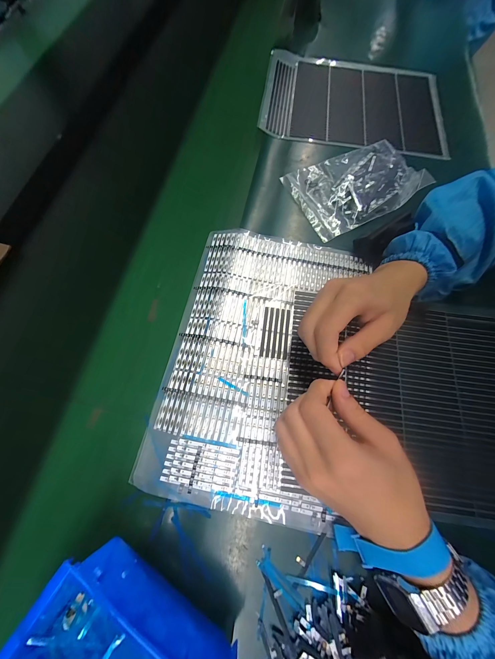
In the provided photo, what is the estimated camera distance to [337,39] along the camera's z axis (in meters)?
0.589

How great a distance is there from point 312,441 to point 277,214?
294 millimetres

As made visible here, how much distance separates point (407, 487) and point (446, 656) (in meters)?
0.104

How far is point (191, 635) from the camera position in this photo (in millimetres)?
179

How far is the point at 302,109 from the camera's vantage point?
0.590 meters

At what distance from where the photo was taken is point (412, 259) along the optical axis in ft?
0.869

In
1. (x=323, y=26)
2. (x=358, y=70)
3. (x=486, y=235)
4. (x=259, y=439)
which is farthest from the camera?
(x=323, y=26)

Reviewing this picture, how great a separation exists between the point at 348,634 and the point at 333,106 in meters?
0.769

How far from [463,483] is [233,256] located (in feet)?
1.184

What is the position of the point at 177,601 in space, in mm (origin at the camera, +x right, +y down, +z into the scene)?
(-57, 222, 203)

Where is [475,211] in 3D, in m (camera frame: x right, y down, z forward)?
(0.258, -0.133, 0.282)

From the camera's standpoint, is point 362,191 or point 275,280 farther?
point 362,191

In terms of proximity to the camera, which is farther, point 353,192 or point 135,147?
point 135,147

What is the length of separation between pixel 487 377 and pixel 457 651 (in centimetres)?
26.1

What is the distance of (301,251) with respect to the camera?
326mm

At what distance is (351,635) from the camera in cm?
20.1

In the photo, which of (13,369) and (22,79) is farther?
(22,79)

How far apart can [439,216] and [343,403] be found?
0.252 m

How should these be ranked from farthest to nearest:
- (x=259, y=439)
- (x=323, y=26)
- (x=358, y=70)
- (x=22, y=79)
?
(x=22, y=79) → (x=323, y=26) → (x=358, y=70) → (x=259, y=439)

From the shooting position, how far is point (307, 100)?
0.565 m

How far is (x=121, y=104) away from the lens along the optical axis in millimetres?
1079

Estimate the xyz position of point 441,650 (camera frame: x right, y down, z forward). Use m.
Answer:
(0.130, 0.215, 0.166)

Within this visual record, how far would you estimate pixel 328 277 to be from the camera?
0.317 m
